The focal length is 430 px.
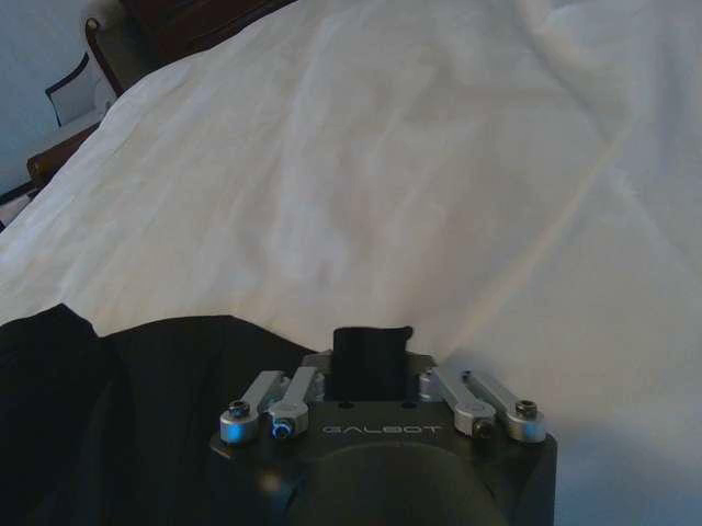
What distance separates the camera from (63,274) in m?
0.49

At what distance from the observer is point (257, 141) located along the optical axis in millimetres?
501

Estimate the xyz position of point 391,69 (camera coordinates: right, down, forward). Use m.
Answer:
(0.048, -0.215, 0.463)

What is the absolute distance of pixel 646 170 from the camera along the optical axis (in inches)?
9.30

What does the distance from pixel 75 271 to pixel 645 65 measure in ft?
1.84

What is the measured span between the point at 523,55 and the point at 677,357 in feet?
1.01

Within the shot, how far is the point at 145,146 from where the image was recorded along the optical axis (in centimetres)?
70.9

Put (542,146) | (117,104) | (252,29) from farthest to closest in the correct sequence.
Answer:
(117,104), (252,29), (542,146)

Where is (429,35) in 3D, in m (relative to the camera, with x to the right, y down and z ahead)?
(0.095, -0.265, 0.488)

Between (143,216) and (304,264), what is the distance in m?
0.29

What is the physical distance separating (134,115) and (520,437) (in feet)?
3.35

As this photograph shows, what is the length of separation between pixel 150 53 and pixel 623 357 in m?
3.30

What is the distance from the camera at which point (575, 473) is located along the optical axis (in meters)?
0.15

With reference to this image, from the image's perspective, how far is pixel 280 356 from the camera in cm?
26.2

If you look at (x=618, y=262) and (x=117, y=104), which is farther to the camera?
(x=117, y=104)

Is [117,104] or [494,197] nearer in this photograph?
[494,197]

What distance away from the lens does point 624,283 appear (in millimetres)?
202

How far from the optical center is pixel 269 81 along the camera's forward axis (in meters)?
0.66

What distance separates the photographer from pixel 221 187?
0.46 meters

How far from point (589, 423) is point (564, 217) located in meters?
0.12

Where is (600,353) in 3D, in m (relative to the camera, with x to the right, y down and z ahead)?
(0.109, 0.037, 0.183)

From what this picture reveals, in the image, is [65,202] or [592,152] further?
[65,202]

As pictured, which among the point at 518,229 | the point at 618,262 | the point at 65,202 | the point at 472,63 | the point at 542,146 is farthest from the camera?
the point at 65,202
